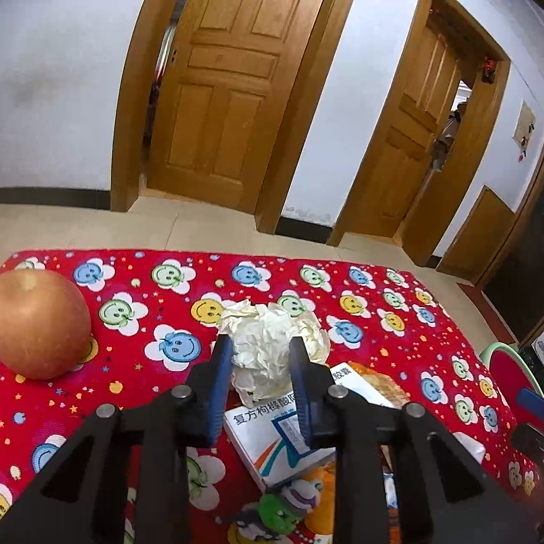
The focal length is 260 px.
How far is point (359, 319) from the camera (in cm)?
23.9
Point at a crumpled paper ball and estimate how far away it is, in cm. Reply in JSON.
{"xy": [270, 334], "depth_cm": 13.4}
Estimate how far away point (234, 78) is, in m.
1.139
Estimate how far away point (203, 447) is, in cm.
6.5
